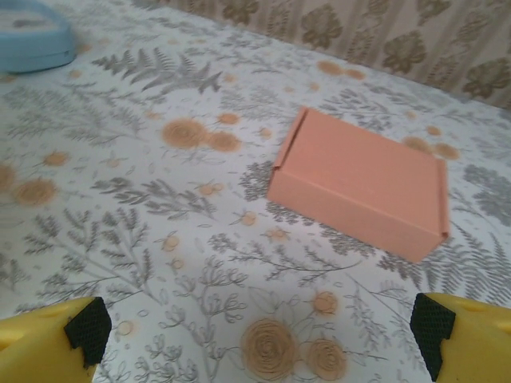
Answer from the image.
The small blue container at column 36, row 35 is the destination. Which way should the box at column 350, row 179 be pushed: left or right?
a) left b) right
a
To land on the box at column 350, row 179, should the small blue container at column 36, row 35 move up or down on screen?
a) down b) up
a
